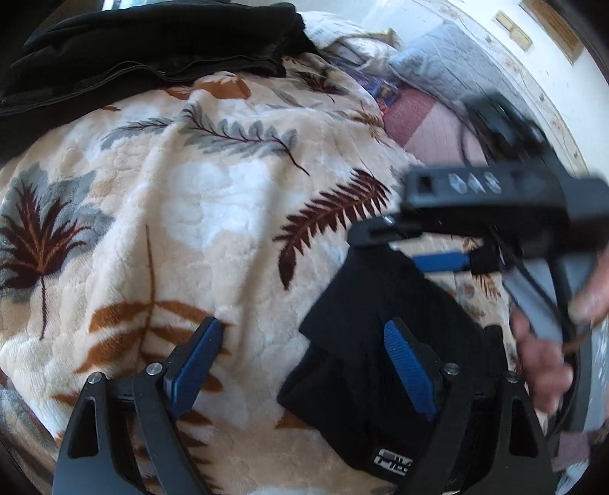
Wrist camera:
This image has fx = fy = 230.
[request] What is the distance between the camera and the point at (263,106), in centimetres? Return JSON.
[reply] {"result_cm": 26.9}
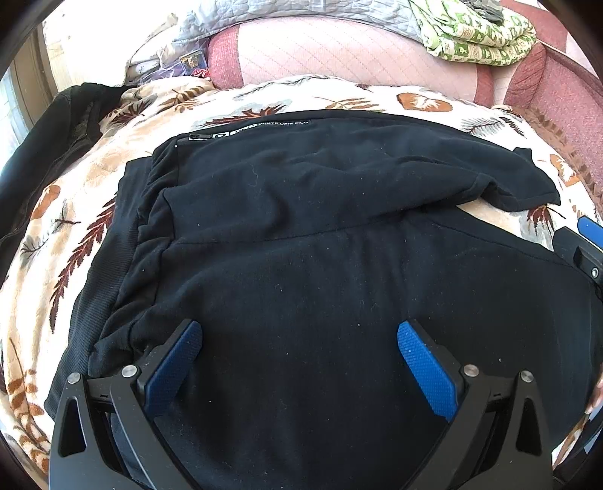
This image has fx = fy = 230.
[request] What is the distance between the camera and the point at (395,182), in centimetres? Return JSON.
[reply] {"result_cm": 13.3}
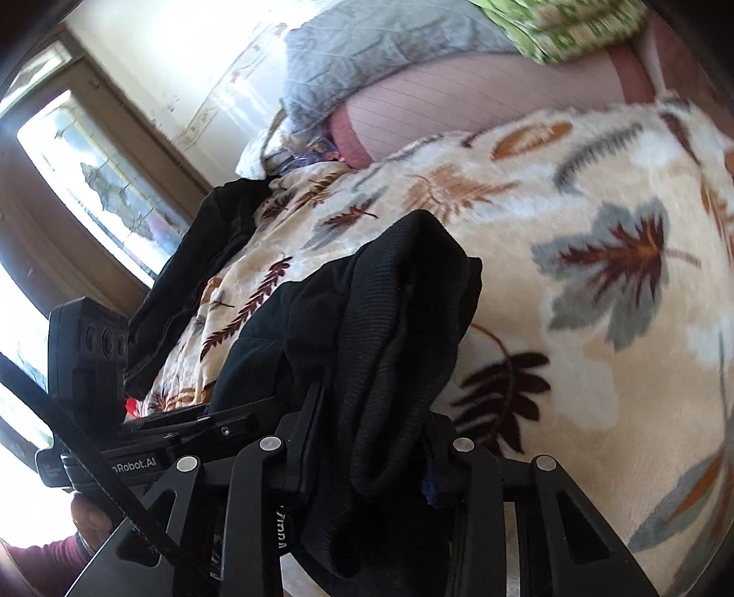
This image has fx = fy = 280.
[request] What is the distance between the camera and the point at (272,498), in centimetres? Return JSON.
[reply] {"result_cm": 6.2}
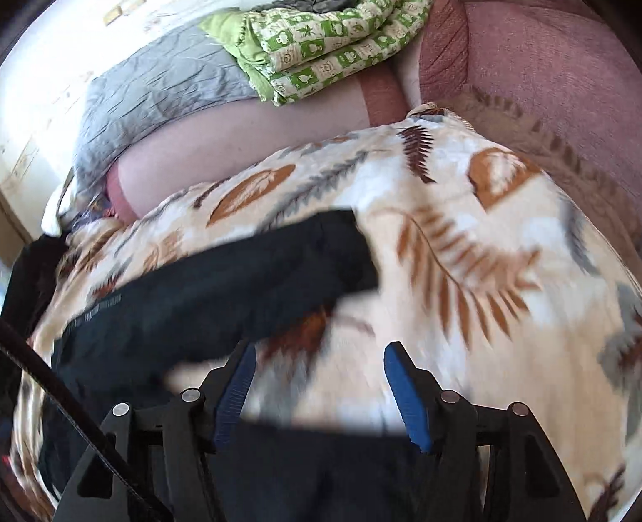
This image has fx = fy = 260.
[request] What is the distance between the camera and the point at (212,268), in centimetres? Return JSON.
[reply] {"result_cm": 24.2}
